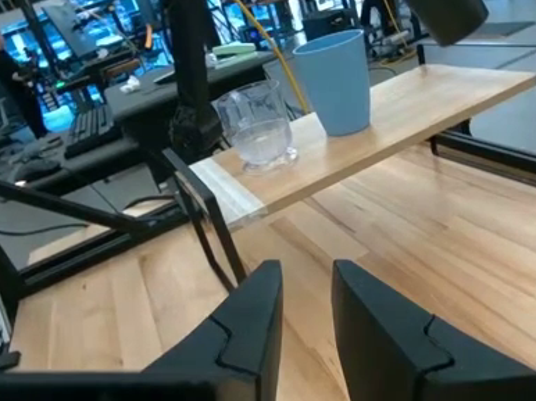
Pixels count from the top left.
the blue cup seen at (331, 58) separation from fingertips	405 mm
